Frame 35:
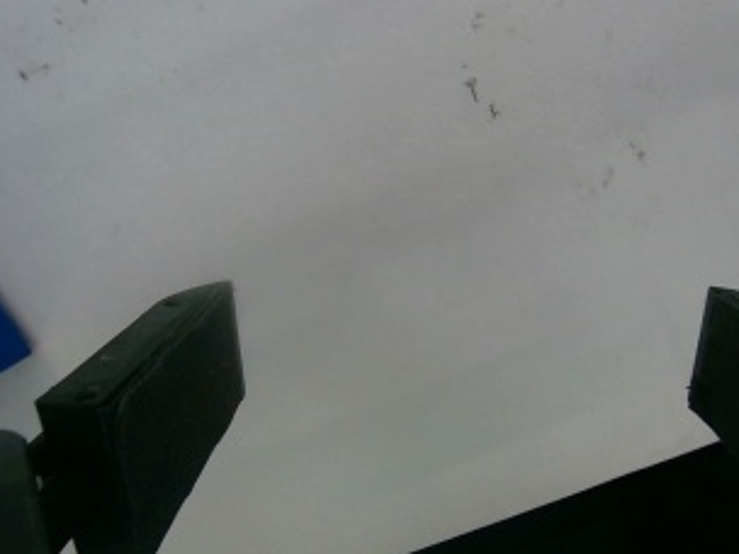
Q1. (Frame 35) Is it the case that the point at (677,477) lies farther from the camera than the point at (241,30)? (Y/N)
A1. Y.

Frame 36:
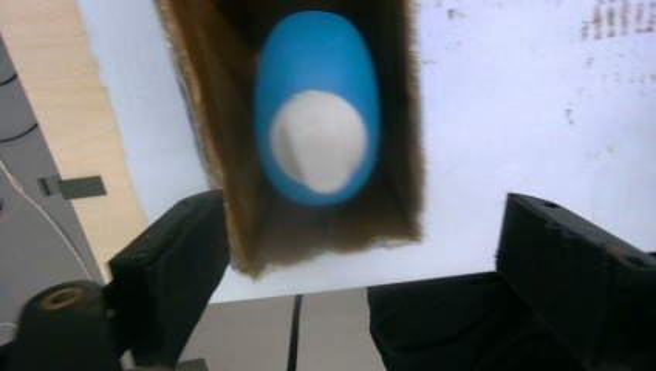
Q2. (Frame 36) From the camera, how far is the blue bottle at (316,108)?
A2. 11.1 centimeters.

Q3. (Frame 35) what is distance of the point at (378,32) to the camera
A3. 16.8 centimeters.

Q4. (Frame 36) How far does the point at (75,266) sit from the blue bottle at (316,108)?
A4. 133.6 centimeters.

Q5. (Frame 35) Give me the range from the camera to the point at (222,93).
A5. 17.5 centimeters.

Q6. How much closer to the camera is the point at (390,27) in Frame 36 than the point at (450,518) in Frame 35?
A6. 6.2 centimeters.

